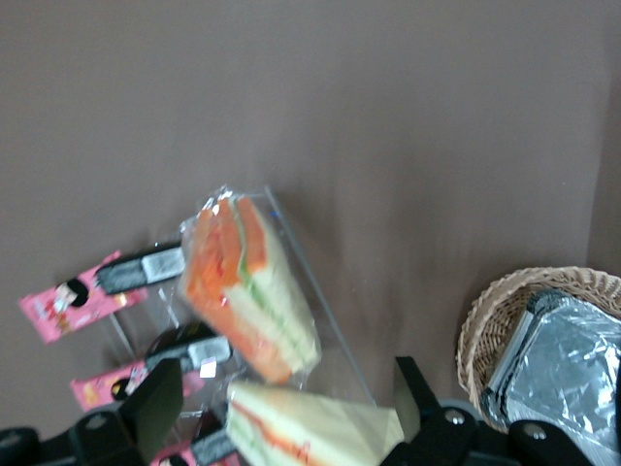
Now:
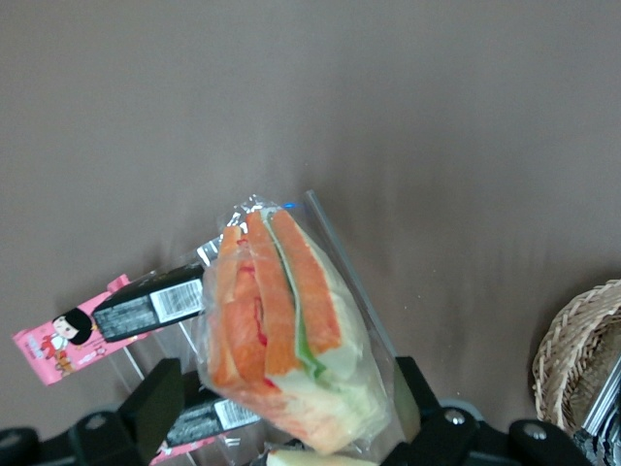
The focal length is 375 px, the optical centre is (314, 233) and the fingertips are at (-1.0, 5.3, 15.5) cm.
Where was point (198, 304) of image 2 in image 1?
[178, 268]
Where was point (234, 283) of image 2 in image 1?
[204, 243]
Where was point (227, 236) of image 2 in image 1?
[203, 214]
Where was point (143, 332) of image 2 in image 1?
[134, 291]
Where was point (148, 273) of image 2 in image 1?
[139, 249]
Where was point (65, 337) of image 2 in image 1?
[66, 301]
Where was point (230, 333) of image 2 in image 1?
[199, 269]
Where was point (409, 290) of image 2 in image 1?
[357, 276]
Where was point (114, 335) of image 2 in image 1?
[112, 290]
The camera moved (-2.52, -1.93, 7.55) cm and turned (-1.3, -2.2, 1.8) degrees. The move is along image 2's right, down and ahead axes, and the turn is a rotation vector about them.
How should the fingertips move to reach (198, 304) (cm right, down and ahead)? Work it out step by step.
Match in image 1: (178, 268)
Lens distortion: small
With the camera's turn undone = (178, 268) rotated by (1.3, 2.2, -1.8) degrees = (195, 263)
Parallax in y = 263 - 304 = -41 px
Pixels from centre = 263 - 233 = 30 px
Depth = (focal length * move down - pixels from centre * move ahead) / parallax = (375 * (-1.93) - 30 * 7.55) / (-41) = (-723.75 - 226.5) / (-41) = -950.25 / (-41) = 23.2 cm
Right of the camera = (x - centre x) * depth / focal length = (198 - 314) * 23.2 / 375 = -7.2 cm
Down from the camera = (y - centre y) * depth / focal length = (304 - 233) * 23.2 / 375 = 4.4 cm
From the fingertips = (right, down, depth) - fingertips = (-7.2, 4.4, 23.2) - (-1.0, 5.3, 15.5) = (-6.2, -0.9, 7.7) cm
Would the fingertips close on that exact spot? no
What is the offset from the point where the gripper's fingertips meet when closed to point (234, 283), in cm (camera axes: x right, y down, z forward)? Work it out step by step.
Match in image 1: (204, 243)
Lens distortion: small
With the camera's turn undone = (204, 243) rotated by (1.3, 2.2, -1.8) degrees = (220, 238)
Parallax in y = 238 - 283 = -45 px
Pixels from centre = 238 - 233 = 5 px
Depth = (focal length * move down - pixels from centre * move ahead) / parallax = (375 * (-1.93) - 5 * 7.55) / (-45) = (-723.75 - 37.75) / (-45) = -761.5 / (-45) = 16.9 cm
Right of the camera = (x - centre x) * depth / focal length = (234 - 314) * 16.9 / 375 = -3.6 cm
Down from the camera = (y - centre y) * depth / focal length = (283 - 233) * 16.9 / 375 = 2.3 cm
From the fingertips = (right, down, depth) - fingertips = (-3.6, 2.3, 16.9) - (-1.0, 5.3, 15.5) = (-2.6, -3.0, 1.4) cm
Would the fingertips close on that exact spot? no
